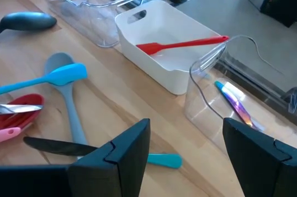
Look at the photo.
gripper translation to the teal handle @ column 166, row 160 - 2.1 cm left, 13.7 cm down and 13.3 cm forward.
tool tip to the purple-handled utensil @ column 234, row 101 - 28.6 cm.
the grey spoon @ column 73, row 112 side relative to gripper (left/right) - Left.
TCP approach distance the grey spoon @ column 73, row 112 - 17.1 cm.
